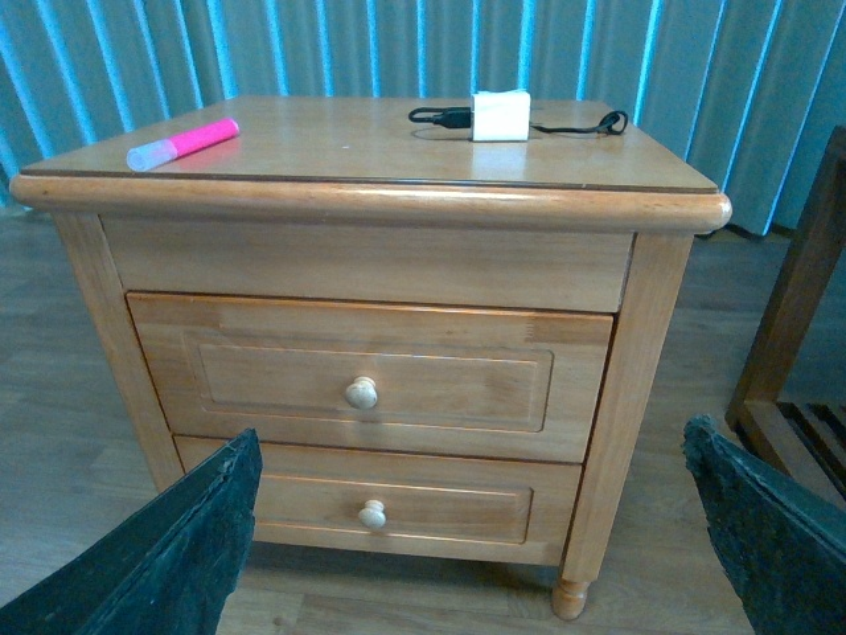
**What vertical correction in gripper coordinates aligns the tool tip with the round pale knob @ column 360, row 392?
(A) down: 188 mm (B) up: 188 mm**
(A)

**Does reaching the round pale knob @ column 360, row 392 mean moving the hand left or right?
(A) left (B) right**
(A)

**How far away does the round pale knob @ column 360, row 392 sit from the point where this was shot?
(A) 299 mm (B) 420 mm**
(B)

